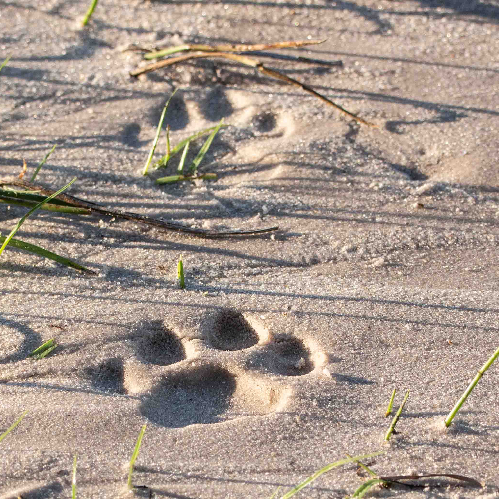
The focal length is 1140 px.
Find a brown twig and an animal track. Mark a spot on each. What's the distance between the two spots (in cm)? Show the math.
Brown twig: at (125, 215), depth ≈ 47.4 cm
Animal track: at (208, 368), depth ≈ 41.6 cm
Offset in the image plane ≈ 6.7 cm
Depth offset = 47.4 - 41.6 = 5.8 cm
Distance = sqrt(offset in the image plane^2 + depth offset^2) = sqrt(6.7^2 + 5.8^2) = 8.9 cm
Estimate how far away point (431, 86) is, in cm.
56.0
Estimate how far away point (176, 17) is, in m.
0.607
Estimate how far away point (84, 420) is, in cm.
39.1
